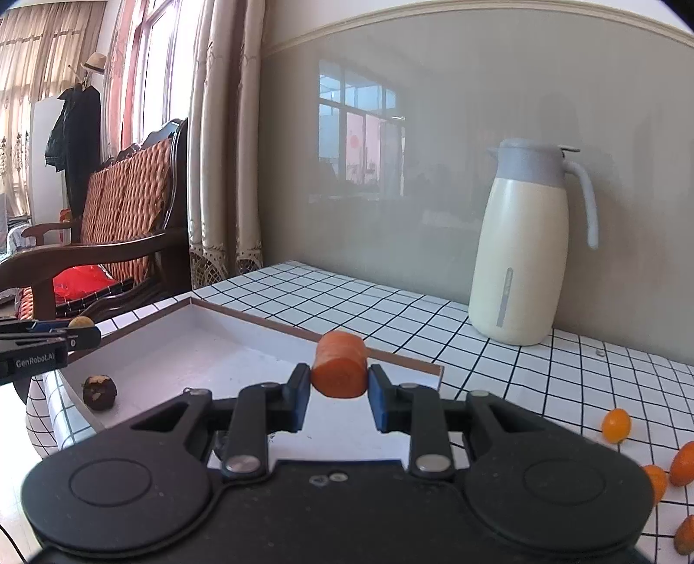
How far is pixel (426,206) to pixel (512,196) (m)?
about 0.202 m

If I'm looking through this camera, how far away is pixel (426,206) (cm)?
about 54.0 cm

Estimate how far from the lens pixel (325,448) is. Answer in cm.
about 24.1 cm

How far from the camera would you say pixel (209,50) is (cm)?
about 55.9 cm

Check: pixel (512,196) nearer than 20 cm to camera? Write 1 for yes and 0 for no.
0

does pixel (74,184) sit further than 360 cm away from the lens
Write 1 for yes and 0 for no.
0

